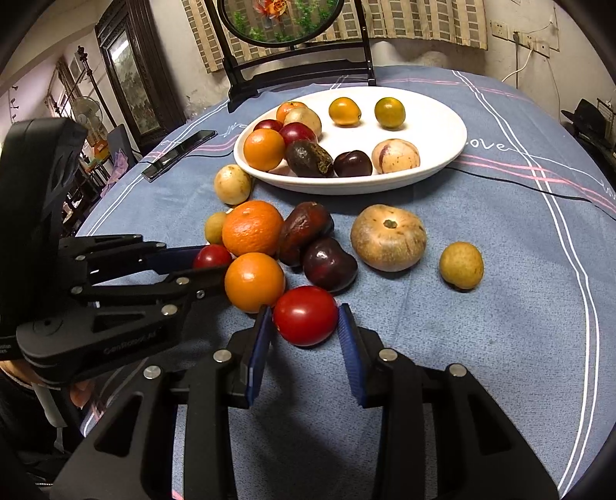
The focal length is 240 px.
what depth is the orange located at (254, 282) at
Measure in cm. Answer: That's 12.2 centimetres.
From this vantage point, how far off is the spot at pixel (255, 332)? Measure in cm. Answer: I'd say 9.1 centimetres.
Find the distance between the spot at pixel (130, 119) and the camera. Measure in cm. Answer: It's about 126.9 centimetres away.
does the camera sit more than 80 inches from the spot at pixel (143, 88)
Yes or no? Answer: No.
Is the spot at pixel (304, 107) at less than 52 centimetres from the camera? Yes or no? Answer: Yes.
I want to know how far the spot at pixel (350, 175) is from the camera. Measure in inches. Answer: It's 6.8 inches away.
